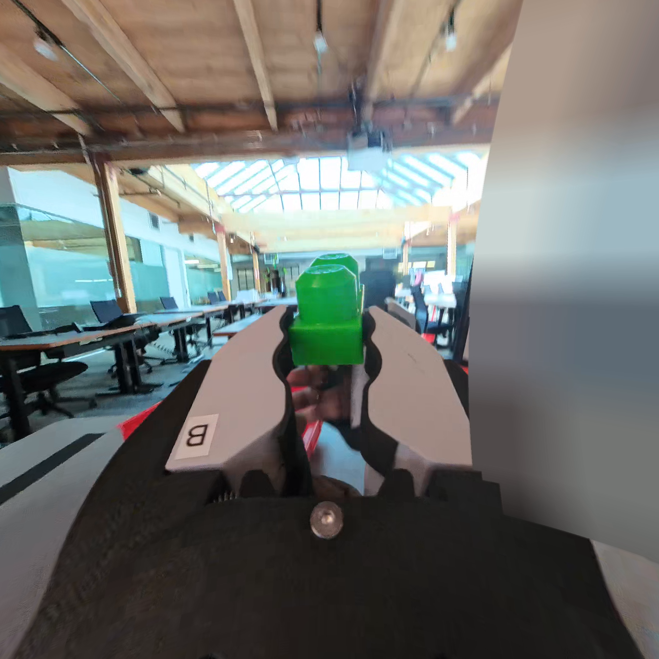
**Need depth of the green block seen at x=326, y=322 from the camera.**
Around 0.12 m.

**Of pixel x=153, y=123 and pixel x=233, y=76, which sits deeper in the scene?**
Pixel x=153, y=123.

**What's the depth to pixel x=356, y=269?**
Around 0.14 m.

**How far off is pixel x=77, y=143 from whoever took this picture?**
Around 3.79 m.

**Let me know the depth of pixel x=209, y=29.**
Around 2.59 m.

